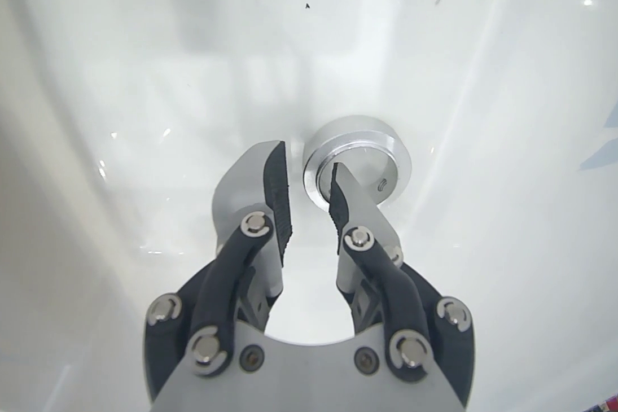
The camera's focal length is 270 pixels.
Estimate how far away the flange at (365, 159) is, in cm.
12.3
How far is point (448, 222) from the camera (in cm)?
16.3
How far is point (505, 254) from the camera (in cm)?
18.5
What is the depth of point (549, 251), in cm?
19.0
